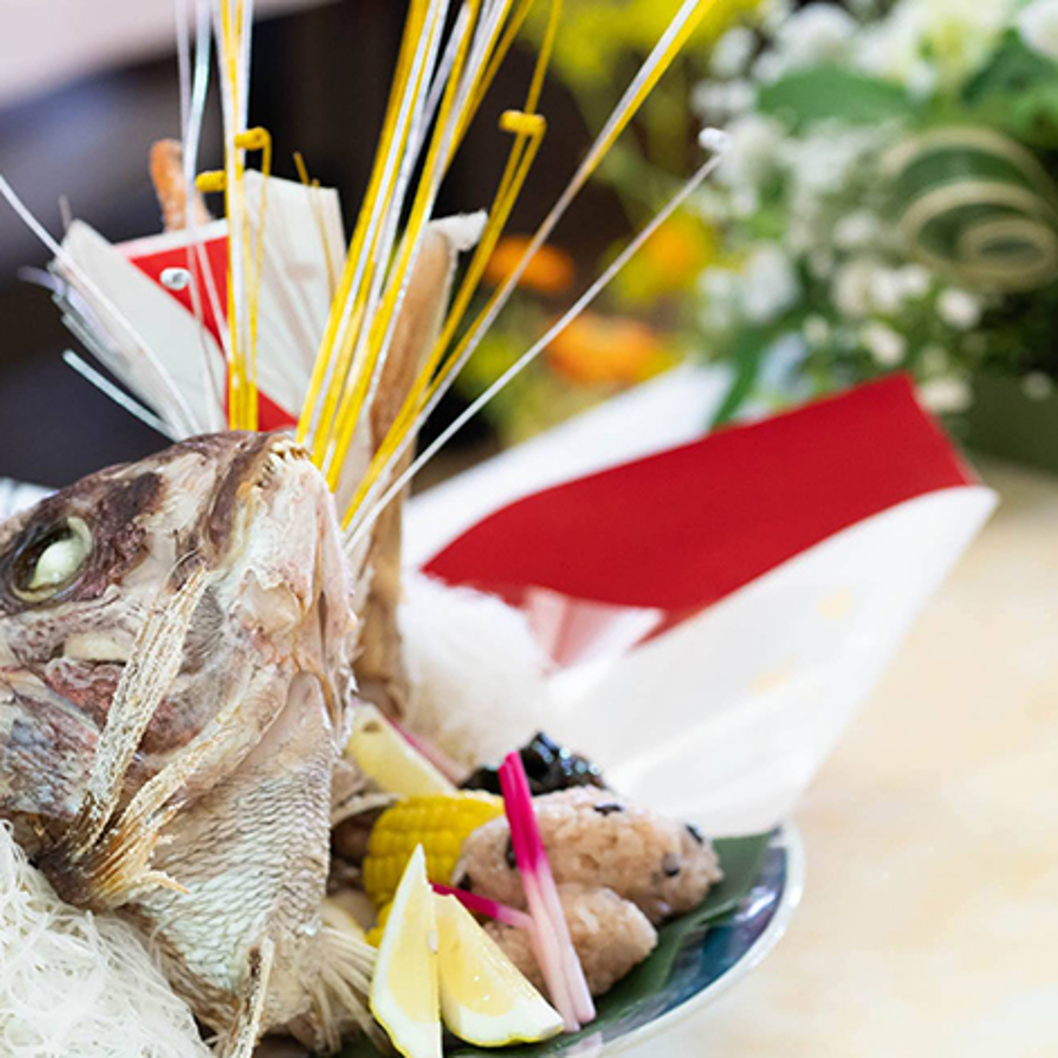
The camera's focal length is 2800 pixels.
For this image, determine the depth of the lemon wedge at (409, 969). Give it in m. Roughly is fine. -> Roughly 0.73 meters from the viewpoint.
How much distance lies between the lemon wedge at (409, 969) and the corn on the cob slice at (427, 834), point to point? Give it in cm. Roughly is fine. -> Straight line: 7 centimeters.
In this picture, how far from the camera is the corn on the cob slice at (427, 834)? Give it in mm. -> It's 785 millimeters away.
